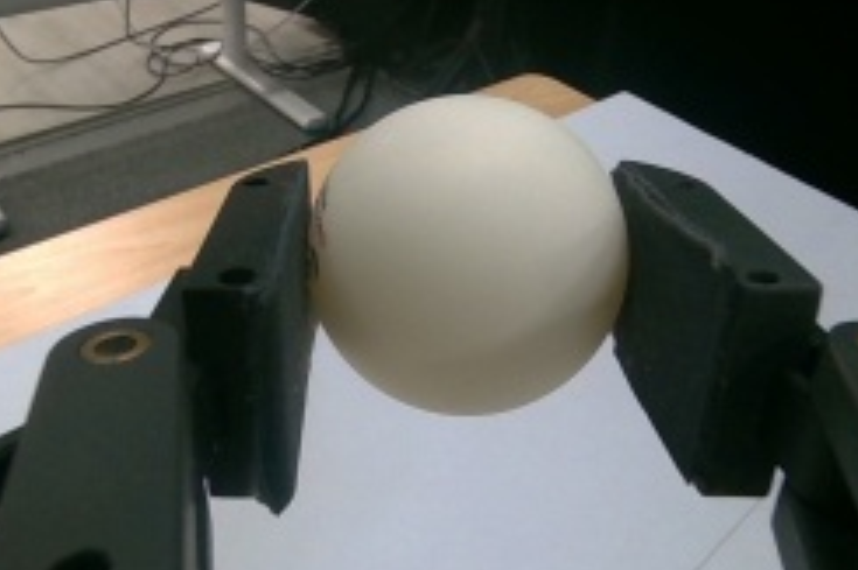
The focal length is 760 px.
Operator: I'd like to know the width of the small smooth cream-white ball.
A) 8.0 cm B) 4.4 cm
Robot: B)
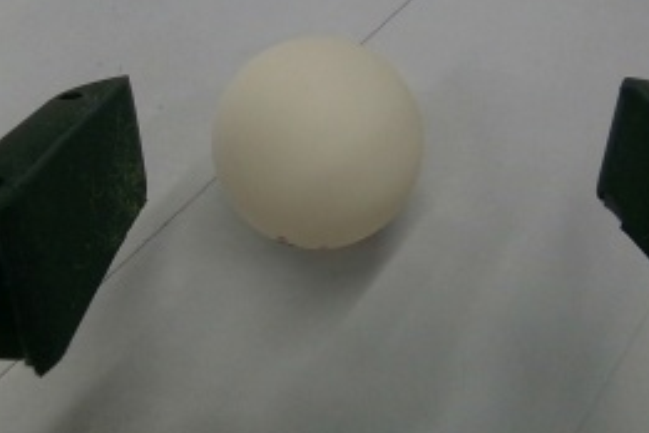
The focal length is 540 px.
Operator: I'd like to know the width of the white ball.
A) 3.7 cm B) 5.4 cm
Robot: A)
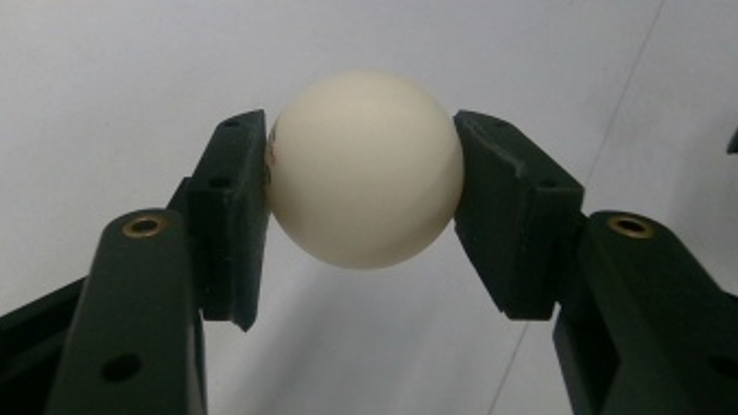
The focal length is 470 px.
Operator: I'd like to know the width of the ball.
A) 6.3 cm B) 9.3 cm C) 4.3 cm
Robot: C)
